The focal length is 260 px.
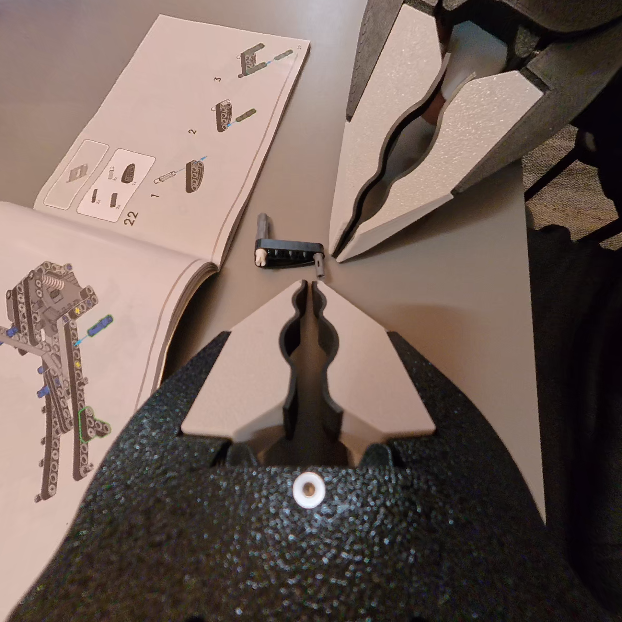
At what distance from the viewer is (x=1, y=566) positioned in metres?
0.119

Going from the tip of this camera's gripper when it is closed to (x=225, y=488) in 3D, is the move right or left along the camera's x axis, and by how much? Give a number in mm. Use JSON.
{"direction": "left", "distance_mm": 16}

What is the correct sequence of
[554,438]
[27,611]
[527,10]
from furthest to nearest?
[554,438] > [527,10] > [27,611]

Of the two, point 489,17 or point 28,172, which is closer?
point 489,17

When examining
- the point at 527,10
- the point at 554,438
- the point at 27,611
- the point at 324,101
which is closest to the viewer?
the point at 27,611

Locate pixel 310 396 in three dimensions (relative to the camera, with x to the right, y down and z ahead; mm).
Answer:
(0, 45, 138)

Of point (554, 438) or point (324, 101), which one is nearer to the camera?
point (554, 438)

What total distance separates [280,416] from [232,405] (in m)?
0.013

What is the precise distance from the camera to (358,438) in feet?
0.225

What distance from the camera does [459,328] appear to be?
0.481 feet

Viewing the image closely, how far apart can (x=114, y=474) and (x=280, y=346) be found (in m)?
0.052

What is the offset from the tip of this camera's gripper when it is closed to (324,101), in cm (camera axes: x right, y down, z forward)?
(1.0, -13.8, 3.7)

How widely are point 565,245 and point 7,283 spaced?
39.6 cm

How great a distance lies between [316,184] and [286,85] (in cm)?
8.7

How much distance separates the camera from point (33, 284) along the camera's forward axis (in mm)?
132

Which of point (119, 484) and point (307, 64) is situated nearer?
point (119, 484)

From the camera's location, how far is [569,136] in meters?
1.064

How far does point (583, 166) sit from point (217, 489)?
5.307 ft

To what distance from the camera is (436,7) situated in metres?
0.097

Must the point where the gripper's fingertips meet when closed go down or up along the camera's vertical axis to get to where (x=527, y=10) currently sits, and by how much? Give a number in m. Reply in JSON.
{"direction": "up", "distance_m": 0.084}

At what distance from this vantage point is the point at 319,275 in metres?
0.153

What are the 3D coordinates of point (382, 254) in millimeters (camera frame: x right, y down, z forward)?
(43, -35, 159)

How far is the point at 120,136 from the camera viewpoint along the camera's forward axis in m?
0.181

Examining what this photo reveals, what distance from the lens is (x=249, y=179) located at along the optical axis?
0.560 ft

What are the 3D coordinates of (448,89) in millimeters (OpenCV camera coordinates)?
(64, -104, 123)

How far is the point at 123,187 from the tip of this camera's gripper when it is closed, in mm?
138

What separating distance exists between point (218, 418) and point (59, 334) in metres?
0.121
